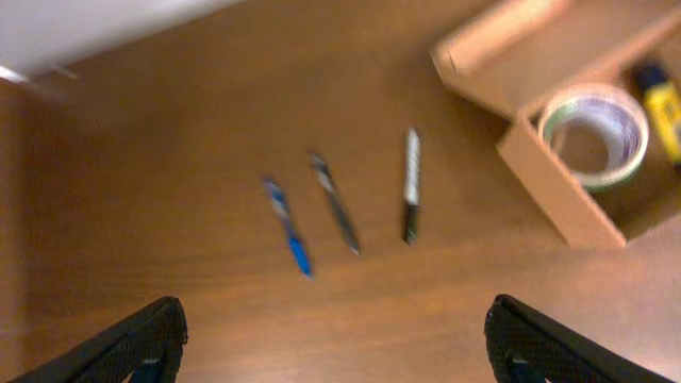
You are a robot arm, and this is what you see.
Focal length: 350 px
Based on the wrist camera, what up or down move of the end effector aligns it with the box at (566, 43)? Answer in cm. A rough figure will do.
=> 5 up
Estimate how far the box at (566, 43) sits to the left or right of the gripper tips. Answer in cm. A rough figure will do.
=> 24 to the right
State the lateral offset of the blue pen at (280, 205) with respect to the gripper tips. Answer in cm. A rough figure will do.
=> 8 to the left
Looking at the image, how far left or right of the fingertips is the dark pen at (320, 166)? Answer in cm. A rough figure will do.
=> 3 to the left
